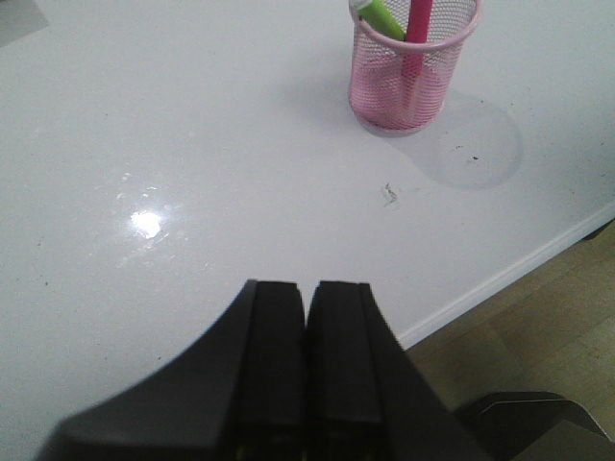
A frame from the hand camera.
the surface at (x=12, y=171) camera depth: 0.385 meters
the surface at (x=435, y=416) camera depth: 0.072 meters
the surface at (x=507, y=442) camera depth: 0.840 meters
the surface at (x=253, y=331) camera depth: 0.093 meters
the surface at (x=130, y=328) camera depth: 0.325 meters
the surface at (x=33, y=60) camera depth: 0.439 meters
